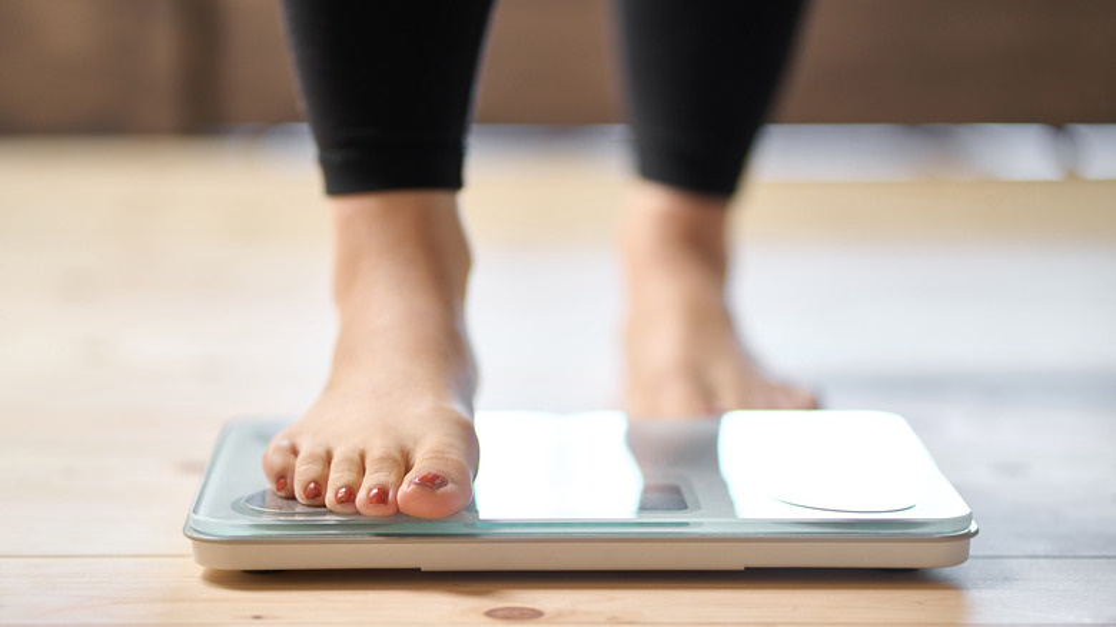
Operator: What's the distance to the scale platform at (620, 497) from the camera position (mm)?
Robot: 691
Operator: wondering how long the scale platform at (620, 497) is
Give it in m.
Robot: 0.295
